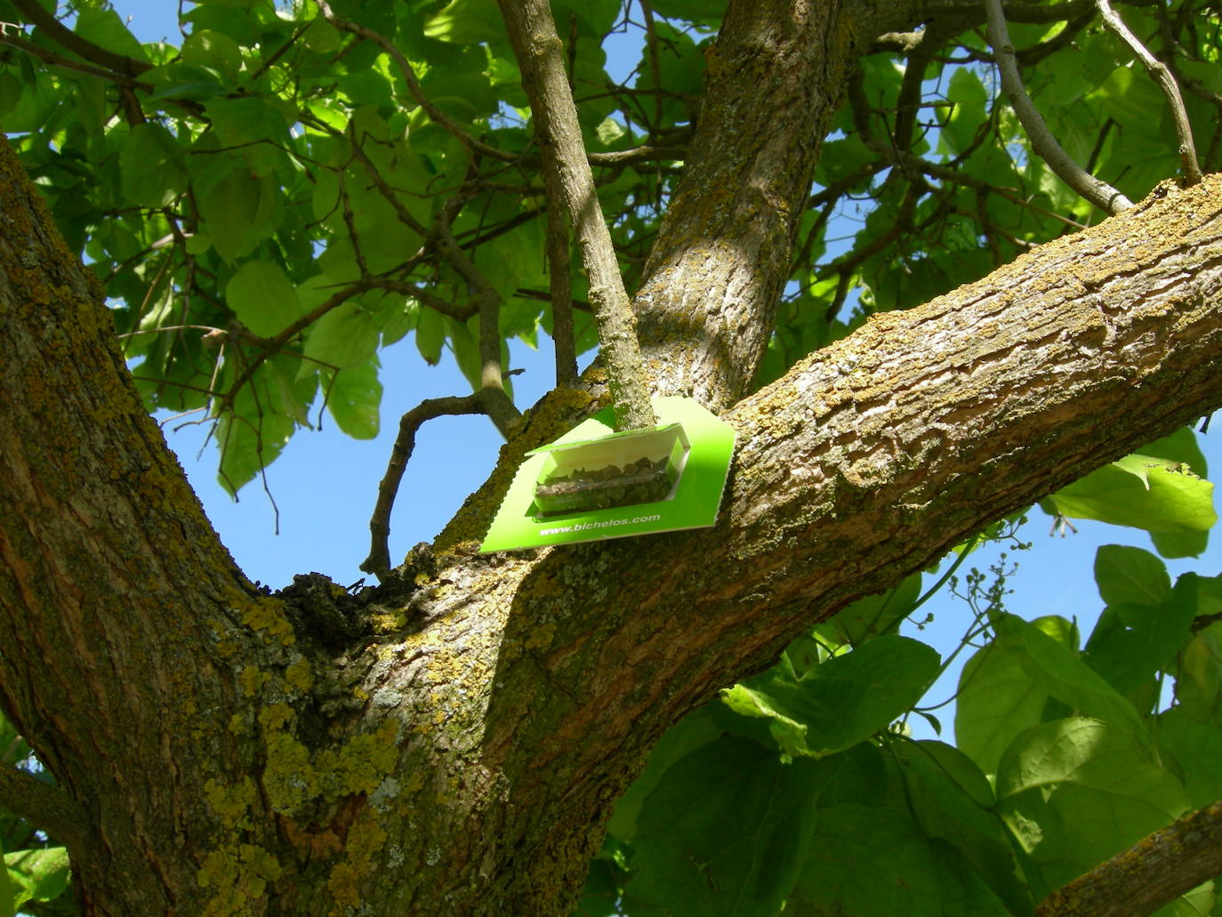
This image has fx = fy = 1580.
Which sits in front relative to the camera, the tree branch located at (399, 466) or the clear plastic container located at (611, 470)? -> I'd say the clear plastic container.
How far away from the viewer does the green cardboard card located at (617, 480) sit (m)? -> Looks like 0.744 m.
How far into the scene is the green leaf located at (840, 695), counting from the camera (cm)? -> Estimated at 92.6 cm.
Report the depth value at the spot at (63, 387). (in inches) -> 29.3 in or so.
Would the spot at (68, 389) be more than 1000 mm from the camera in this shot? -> No
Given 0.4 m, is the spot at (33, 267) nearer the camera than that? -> No
